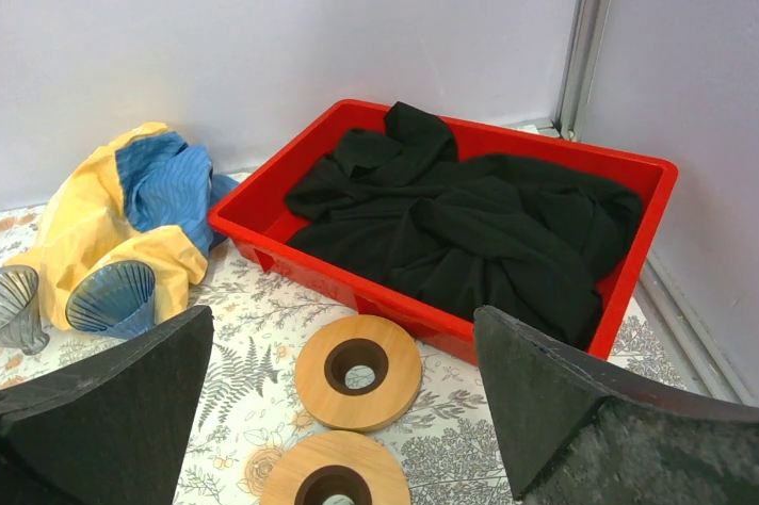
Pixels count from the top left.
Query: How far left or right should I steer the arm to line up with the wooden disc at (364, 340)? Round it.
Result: Right: 2 centimeters
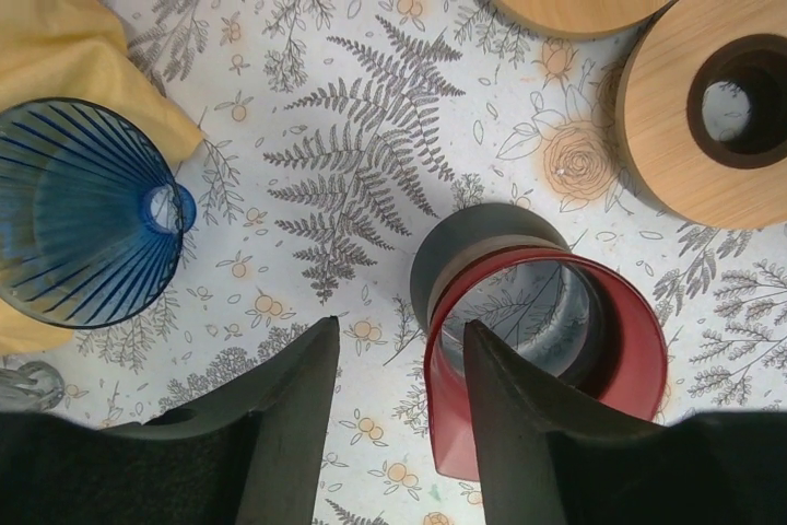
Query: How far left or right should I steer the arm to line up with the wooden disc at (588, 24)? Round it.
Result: Right: 9 centimeters
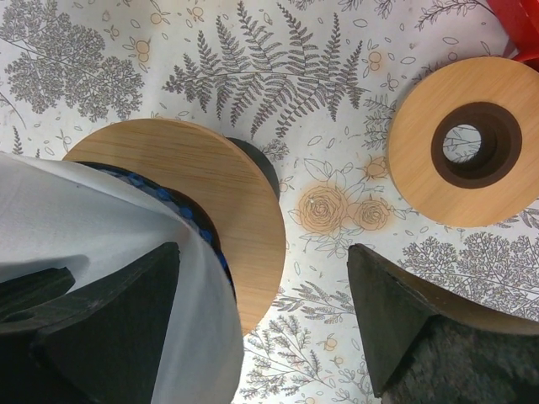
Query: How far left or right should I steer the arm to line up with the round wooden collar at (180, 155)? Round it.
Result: Left: 4 centimeters
